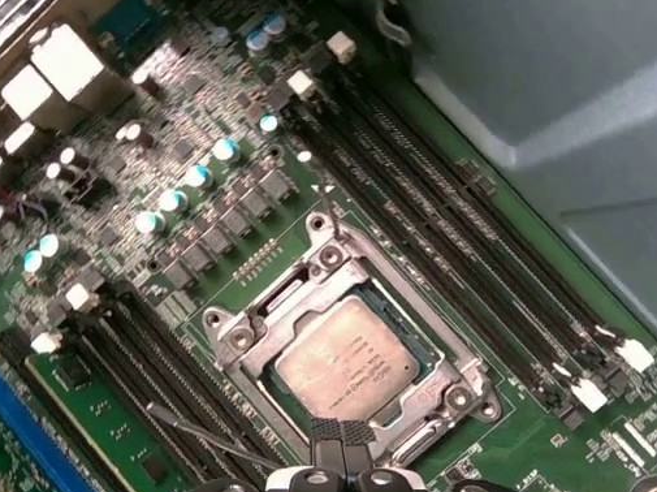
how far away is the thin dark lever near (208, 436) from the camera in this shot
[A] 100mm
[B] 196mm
B
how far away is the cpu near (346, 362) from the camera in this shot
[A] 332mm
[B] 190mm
B
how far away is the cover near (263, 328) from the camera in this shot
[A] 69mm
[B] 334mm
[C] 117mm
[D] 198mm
D
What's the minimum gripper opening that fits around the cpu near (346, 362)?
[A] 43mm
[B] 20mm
A
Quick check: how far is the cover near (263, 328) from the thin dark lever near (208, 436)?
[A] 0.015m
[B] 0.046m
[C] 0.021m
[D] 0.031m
B
